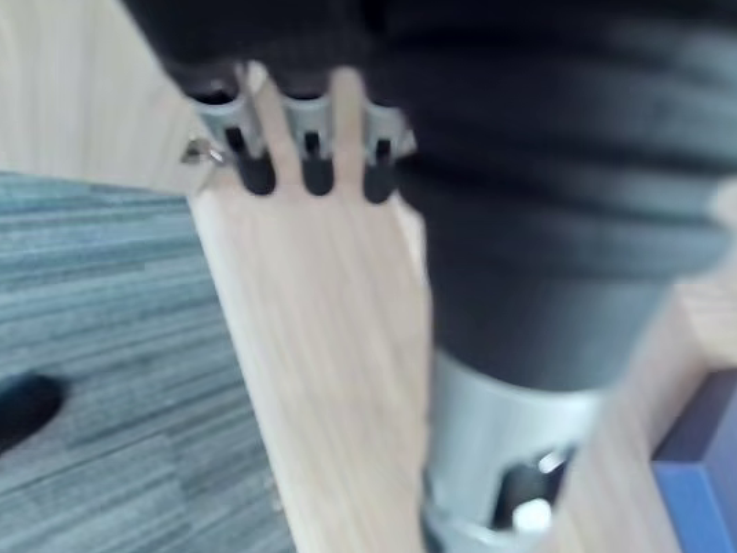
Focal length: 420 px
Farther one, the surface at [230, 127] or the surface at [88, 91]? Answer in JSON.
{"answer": "surface at [88, 91]"}
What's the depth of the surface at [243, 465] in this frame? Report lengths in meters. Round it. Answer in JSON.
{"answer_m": 0.58}
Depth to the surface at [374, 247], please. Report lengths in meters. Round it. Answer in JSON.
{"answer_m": 0.73}
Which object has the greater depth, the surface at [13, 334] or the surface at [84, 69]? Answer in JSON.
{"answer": "surface at [13, 334]"}
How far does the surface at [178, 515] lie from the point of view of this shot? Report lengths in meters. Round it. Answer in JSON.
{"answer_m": 0.53}
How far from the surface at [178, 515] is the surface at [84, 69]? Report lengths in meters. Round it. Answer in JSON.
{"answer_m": 0.50}
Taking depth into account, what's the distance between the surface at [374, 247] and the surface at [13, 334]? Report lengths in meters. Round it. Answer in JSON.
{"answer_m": 0.50}
